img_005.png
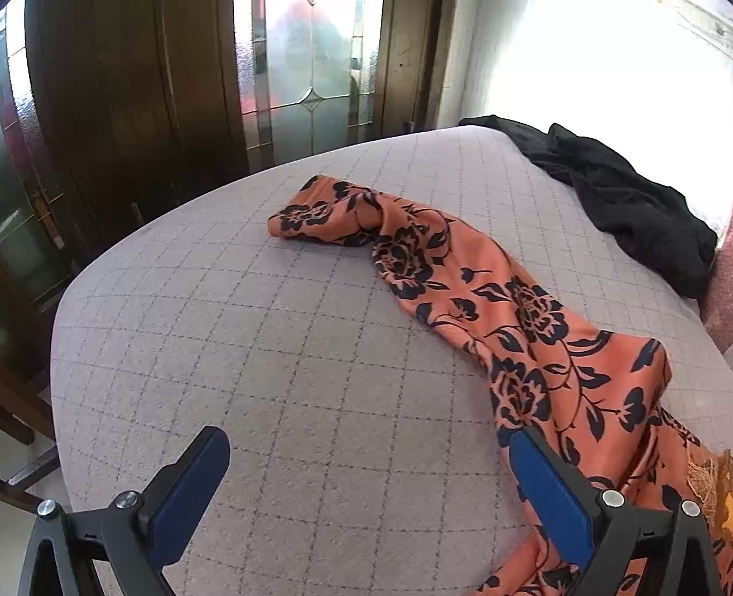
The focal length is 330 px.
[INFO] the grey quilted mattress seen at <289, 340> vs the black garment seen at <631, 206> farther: The black garment.
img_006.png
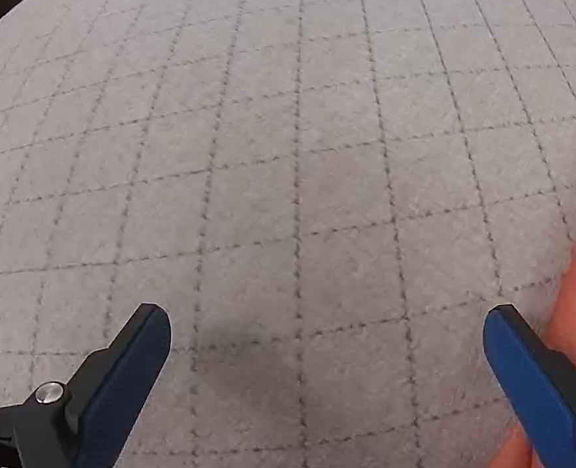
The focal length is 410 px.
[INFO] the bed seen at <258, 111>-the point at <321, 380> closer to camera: The point at <321, 380>.
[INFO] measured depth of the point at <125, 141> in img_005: 0.467 meters.
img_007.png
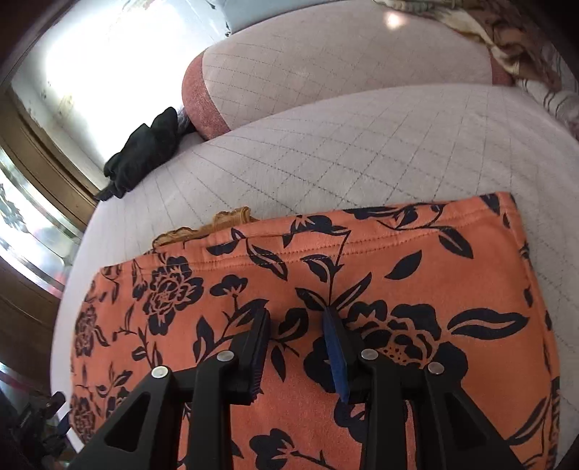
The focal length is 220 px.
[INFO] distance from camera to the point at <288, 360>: 0.107 meters.
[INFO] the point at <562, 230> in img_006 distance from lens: 0.129 meters.
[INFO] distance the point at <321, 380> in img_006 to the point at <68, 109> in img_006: 0.180 meters.
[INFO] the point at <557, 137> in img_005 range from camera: 0.460 meters.
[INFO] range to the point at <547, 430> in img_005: 0.159 meters.
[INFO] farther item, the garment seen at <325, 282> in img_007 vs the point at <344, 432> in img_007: The garment seen at <325, 282> in img_007.
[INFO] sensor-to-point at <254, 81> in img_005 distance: 0.567 meters.
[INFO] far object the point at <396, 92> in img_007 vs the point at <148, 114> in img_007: The point at <148, 114> in img_007.
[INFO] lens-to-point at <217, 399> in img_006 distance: 0.119 meters.
